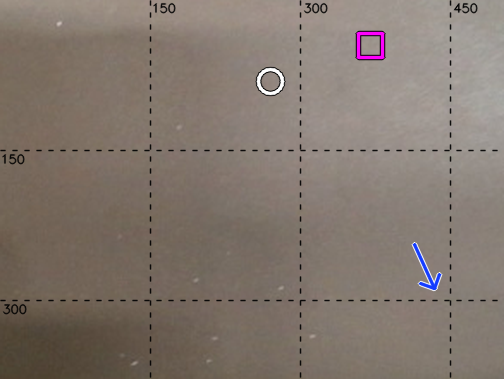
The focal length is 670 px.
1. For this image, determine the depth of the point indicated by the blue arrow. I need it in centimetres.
About 29.5 cm.
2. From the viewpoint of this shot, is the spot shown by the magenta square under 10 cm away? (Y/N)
N.
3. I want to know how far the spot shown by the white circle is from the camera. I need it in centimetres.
Close to 29.5 cm.
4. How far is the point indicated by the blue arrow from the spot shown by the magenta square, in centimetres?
approx 10.9 cm
